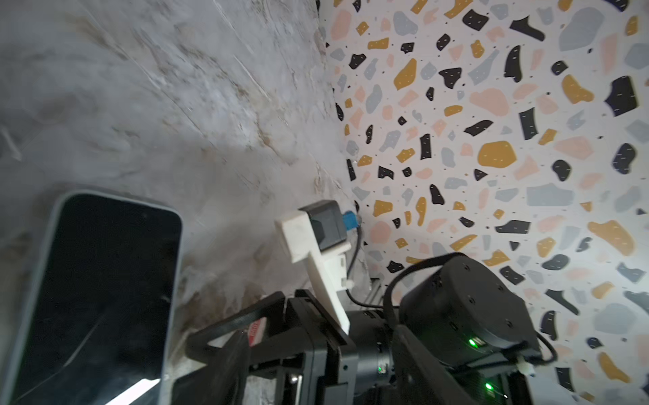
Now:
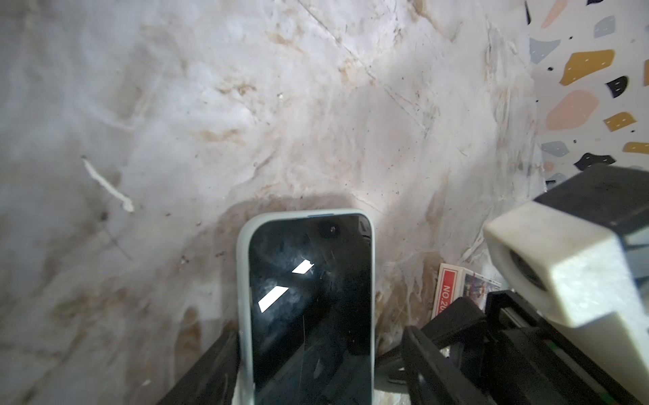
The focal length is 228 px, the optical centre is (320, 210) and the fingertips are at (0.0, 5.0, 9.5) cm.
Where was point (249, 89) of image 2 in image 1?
[134, 135]
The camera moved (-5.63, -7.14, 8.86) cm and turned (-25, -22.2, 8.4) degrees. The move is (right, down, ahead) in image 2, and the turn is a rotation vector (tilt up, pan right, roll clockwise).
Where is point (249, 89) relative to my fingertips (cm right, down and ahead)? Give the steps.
In image 1: (134, 135)
Lens distortion: small, but non-square pixels can throw off triangulation
Depth by eye ≈ 9.8 cm
Right of the camera ≈ -3.0 cm
Down from the camera ≈ -4.9 cm
From the fingertips = (right, down, depth) - fingertips = (-3.0, -4.9, 9.8) - (0.0, 5.0, 9.5) = (-3.0, -9.9, 0.3) cm
Would the fingertips close on that exact spot? no
